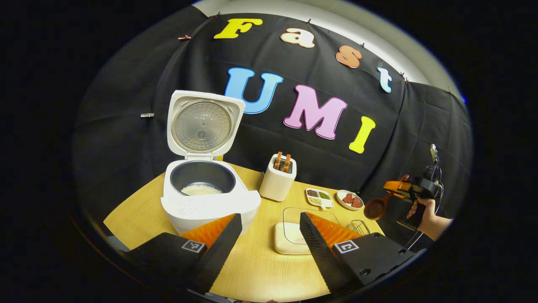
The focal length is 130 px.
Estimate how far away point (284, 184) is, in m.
0.519
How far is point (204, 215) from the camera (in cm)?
20.4
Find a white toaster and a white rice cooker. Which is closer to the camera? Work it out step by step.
White toaster: at (278, 183), depth ≈ 52.0 cm
White rice cooker: at (210, 198), depth ≈ 24.2 cm
Compare the depths: 24.2 < 52.0
Closer: white rice cooker
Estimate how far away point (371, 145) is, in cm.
77.5
